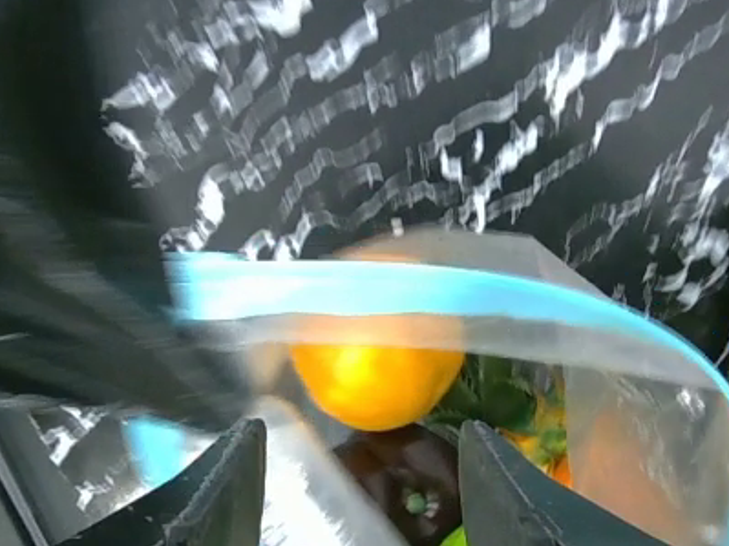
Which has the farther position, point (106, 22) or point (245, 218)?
point (106, 22)

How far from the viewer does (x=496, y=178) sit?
424 mm

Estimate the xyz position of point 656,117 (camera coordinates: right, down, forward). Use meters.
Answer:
(0.166, -0.087, 0.413)

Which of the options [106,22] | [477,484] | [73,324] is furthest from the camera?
[106,22]

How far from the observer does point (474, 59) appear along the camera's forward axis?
44.7 cm

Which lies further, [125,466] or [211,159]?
[211,159]

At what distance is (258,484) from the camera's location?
0.135m

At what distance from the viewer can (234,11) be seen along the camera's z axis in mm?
494

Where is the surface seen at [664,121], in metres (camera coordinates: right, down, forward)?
(0.170, -0.085, 0.412)

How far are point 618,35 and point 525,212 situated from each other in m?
0.120

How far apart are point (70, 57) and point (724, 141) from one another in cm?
36.6

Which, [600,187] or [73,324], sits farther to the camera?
[600,187]

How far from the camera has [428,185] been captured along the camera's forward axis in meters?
0.432

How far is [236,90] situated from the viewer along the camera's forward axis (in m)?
0.478

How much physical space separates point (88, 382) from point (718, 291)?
0.330 metres

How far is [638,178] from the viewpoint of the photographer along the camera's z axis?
0.407 m

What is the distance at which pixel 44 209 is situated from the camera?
136 mm

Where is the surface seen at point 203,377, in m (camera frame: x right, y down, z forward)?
(-0.039, 0.025, 0.172)

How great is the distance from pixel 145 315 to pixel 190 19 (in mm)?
394

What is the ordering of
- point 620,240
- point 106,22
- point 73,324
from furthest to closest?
point 106,22, point 620,240, point 73,324

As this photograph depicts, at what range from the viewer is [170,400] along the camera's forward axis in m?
0.178

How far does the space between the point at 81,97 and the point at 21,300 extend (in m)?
0.046

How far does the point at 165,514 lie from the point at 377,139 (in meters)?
0.374
